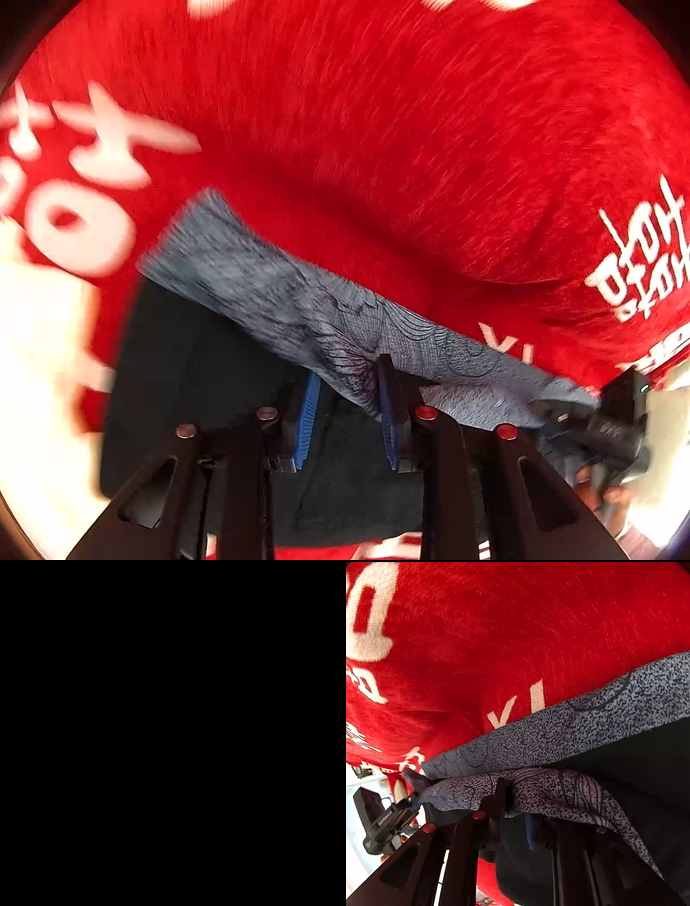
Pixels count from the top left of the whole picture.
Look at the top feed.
how far away is the spot at pixel x=411, y=365 from the spot at pixel x=400, y=400
I need it in metres.
0.098 m

Depth of the spot at pixel x=411, y=365 from the viewer (metres)?
0.190 m

Could you tell me how far apart the spot at pixel x=191, y=418 and the spot at pixel x=486, y=443 really are (metres)?
0.167 m

Need depth of the spot at pixel x=191, y=418 from the camera. I need it in metres.
0.139 m

